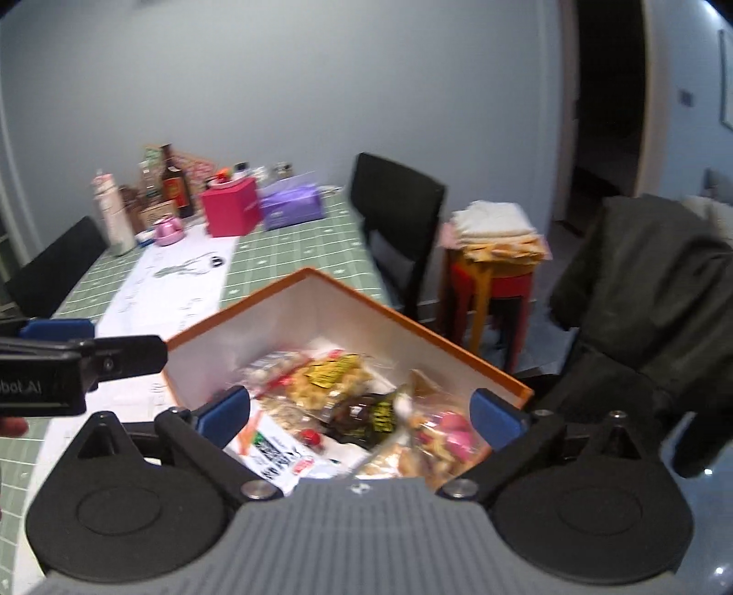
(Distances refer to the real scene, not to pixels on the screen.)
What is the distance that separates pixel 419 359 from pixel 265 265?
435 millimetres

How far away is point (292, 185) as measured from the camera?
795 millimetres

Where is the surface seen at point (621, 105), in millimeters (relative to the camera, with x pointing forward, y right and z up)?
(1402, 1629, 1282)

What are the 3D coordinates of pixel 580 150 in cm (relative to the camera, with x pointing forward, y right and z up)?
(228.8, 187.1, 136.2)

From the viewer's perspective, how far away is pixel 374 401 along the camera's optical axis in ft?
1.133

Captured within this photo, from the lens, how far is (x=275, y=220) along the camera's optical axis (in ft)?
2.581

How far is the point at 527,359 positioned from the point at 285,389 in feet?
4.183

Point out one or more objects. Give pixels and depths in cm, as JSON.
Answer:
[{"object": "stool", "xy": [495, 279], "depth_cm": 96.1}]

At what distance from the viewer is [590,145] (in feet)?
6.917

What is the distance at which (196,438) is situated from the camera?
7.1 cm

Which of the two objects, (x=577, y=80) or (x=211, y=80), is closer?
(x=211, y=80)

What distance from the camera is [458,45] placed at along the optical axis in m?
0.838

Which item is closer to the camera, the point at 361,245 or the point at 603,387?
the point at 603,387

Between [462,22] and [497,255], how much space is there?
791 mm

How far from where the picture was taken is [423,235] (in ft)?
2.097

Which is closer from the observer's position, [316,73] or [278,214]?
[278,214]

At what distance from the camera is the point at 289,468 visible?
0.276m

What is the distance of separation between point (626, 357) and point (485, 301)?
59.3 cm
